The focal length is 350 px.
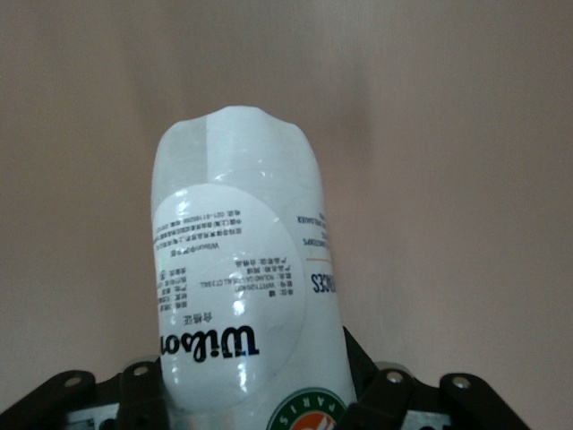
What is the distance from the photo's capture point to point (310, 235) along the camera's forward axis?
0.397 ft

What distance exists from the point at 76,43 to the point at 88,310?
0.195 metres

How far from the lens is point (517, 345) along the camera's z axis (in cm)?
23.9

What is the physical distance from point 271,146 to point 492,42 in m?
0.162

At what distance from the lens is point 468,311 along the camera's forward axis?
0.779 feet

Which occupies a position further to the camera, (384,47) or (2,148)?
(2,148)

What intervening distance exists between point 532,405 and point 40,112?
1.335 ft

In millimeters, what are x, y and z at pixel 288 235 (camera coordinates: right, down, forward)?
(0, 5, 115)

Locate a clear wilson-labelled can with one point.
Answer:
[246,305]

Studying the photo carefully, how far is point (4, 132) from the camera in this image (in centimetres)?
24.7

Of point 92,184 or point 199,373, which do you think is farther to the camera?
point 92,184

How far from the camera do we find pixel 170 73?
0.224m

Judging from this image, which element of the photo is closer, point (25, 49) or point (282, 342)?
point (282, 342)

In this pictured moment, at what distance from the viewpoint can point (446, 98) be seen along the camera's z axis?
208 millimetres

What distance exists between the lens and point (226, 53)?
0.217m

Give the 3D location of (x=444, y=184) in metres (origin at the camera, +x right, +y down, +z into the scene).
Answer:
(0.099, -0.022, 0.220)

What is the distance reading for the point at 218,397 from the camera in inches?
3.83

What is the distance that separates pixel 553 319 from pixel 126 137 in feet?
1.035
